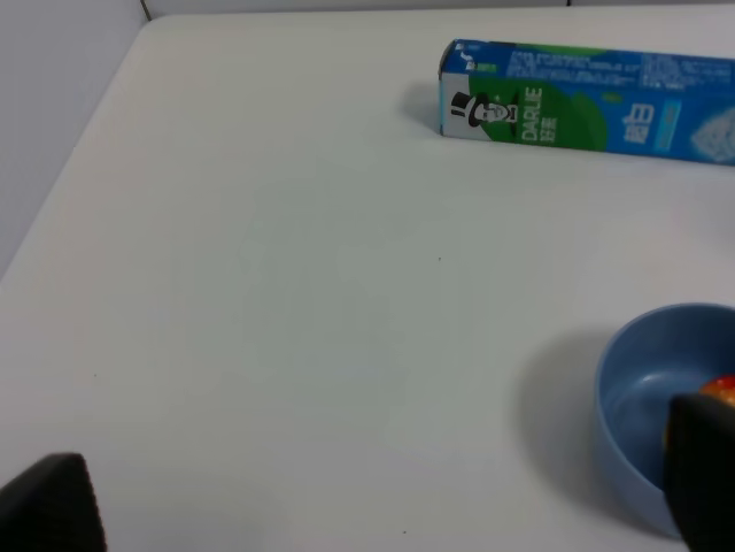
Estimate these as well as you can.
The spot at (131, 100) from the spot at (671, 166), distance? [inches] 17.2
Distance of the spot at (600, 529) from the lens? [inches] 13.6
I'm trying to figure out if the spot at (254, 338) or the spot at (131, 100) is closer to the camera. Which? spot at (254, 338)
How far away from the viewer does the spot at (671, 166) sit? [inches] 19.6
